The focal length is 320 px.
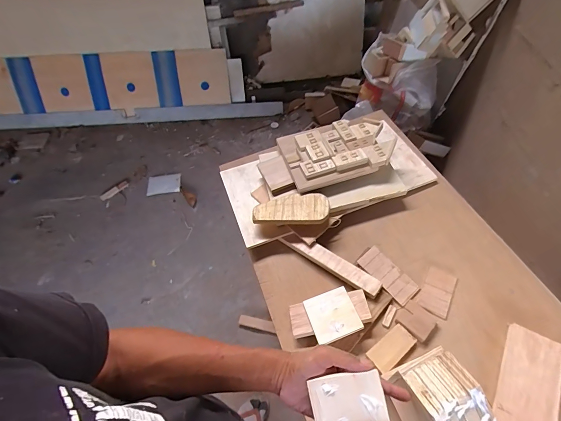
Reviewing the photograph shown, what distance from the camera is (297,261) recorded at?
0.70m

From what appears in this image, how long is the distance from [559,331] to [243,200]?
689mm

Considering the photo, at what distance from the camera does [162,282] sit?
1549 mm

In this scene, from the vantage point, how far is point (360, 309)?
1.967ft

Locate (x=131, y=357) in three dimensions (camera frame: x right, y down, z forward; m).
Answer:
(-0.177, 0.175, 0.386)

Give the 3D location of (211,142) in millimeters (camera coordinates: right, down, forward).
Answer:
(-450, -447, 2086)

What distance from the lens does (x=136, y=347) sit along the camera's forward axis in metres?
0.39

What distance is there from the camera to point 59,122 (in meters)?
2.09

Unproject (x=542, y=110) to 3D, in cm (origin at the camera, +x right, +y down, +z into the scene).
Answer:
(80.0, -30.4, 93.3)

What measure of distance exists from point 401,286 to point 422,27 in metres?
1.12

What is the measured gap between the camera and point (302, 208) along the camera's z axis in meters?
0.71

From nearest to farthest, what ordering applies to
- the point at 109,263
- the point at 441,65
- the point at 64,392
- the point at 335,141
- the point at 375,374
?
the point at 64,392, the point at 375,374, the point at 335,141, the point at 441,65, the point at 109,263

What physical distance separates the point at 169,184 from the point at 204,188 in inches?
8.08

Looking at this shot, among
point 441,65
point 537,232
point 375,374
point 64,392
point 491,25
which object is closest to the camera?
point 64,392

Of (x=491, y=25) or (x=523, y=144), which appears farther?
(x=491, y=25)

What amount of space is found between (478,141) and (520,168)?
0.839 feet

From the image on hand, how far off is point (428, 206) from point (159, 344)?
0.63 meters

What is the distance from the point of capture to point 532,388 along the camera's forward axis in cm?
49.8

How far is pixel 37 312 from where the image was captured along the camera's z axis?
0.30 meters

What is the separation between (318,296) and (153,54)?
196.6cm

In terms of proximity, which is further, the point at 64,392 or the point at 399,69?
the point at 399,69

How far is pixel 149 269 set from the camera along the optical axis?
63.01 inches

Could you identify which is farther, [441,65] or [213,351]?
[441,65]
